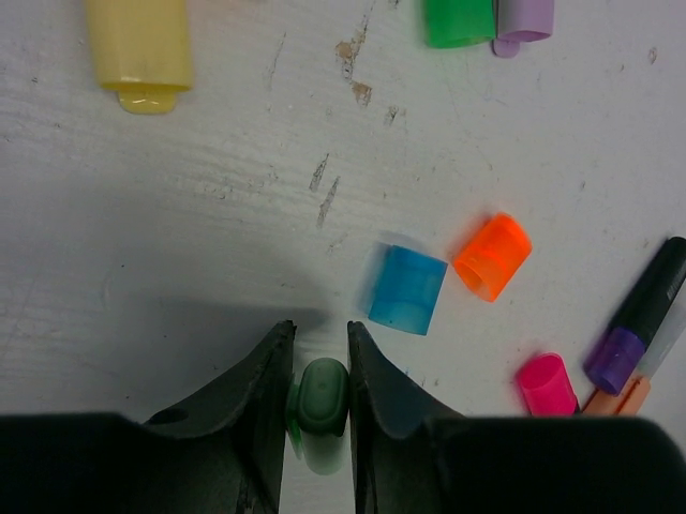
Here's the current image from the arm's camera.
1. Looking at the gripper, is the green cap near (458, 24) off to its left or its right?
right
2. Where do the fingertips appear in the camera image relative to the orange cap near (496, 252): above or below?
below
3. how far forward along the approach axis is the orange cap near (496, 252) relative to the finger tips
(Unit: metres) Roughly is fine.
0.04
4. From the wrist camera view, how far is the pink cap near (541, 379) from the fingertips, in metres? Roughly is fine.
0.12
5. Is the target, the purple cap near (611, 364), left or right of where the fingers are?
right
